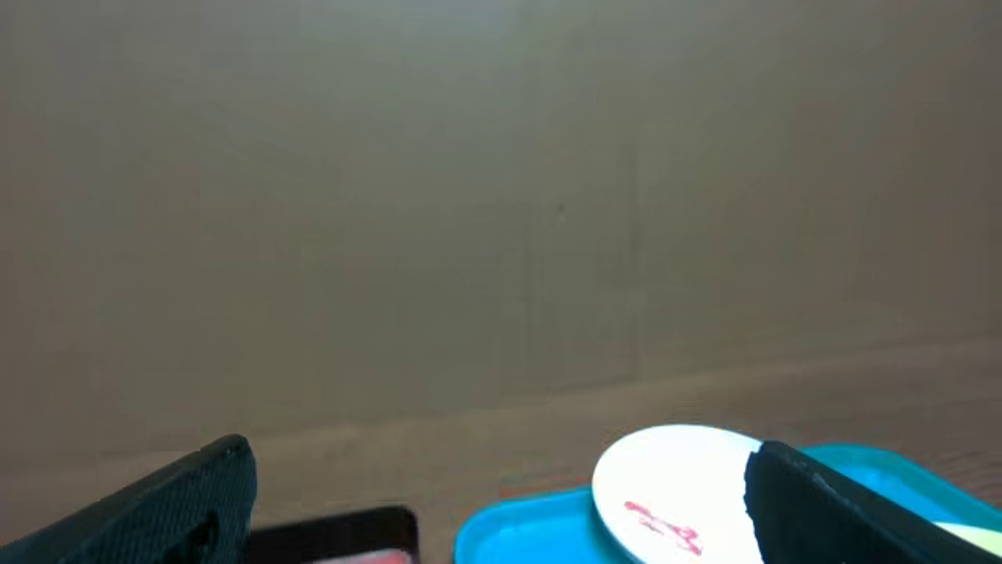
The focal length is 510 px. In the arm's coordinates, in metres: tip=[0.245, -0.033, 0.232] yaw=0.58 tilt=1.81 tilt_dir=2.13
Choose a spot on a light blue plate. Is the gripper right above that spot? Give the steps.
Light blue plate: pixel (544, 527)
Spot straight below the gripper: below the image
Gap right in the image ≈ 0.025 m
Gap up in the image ≈ 0.284 m
Image right, in the arm's axes = (cos(yaw), sin(yaw)) = (cos(0.58), sin(0.58)) = (0.836, 0.548)
Image up, in the arm's axes = (-sin(yaw), cos(yaw)) = (-0.548, 0.836)
Move = gap right × image right + gap up × image up = 0.025 × (0.836, 0.548) + 0.284 × (-0.548, 0.836) = (-0.135, 0.251) m
New position = tip + move = (0.245, -0.033) + (-0.135, 0.251) = (0.110, 0.218) m
Distance to move = √((-0.135)² + 0.251²) = 0.285 m
Lined up (within 0.02 m)? 0.285 ≥ 0.02, so no
